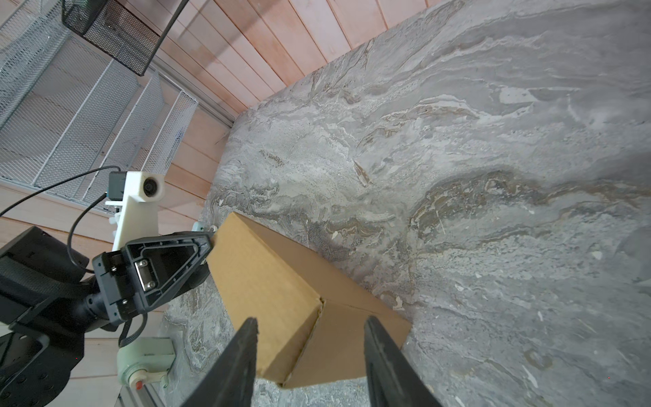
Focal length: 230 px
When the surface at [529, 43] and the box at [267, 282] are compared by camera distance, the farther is the surface at [529, 43].
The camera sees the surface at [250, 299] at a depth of 160 mm.
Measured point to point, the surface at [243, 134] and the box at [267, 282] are 611 mm apart.
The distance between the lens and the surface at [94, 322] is 251 mm.
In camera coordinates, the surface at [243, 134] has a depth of 692 mm.
